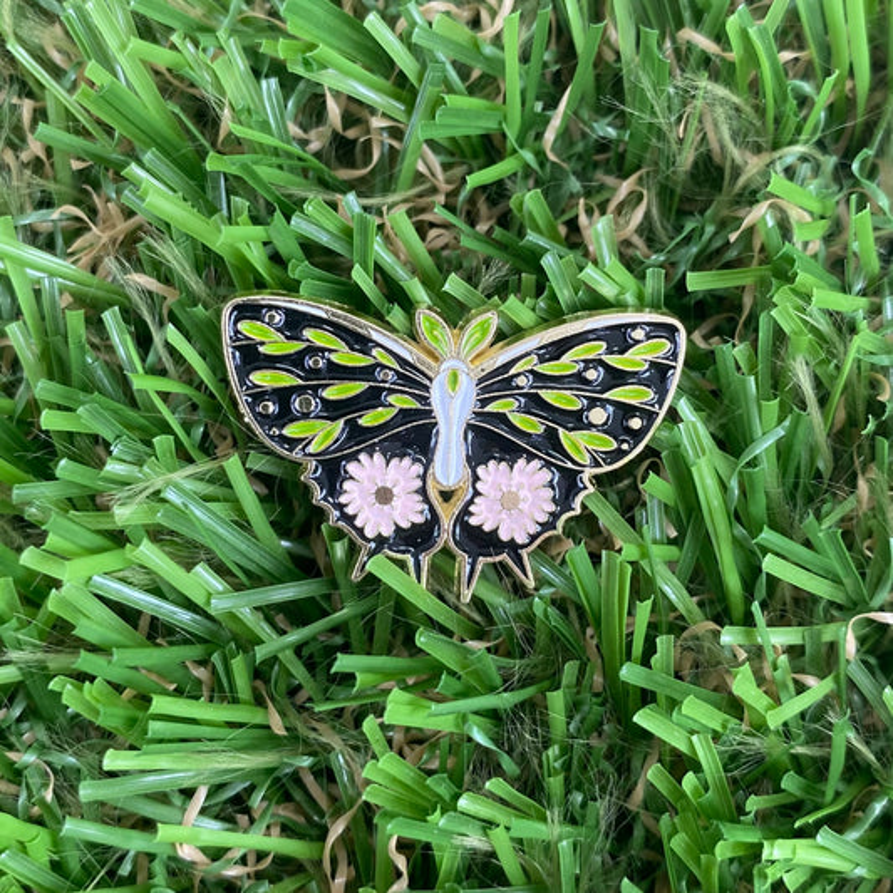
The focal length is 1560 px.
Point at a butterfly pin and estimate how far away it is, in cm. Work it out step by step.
Pixel: (448, 421)
Opposite edges: (243, 411), (652, 431)
Apparent span = √((652 - 243)² + (431 - 411)²) = 409 px
Physical span ≈ 3.6 cm
Depth = focal length × physical span / apparent span = 1560 × 3.6 / 409 = 13.7 cm
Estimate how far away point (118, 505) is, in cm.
13.6
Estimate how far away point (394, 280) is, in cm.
14.0
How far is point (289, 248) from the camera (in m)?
0.140
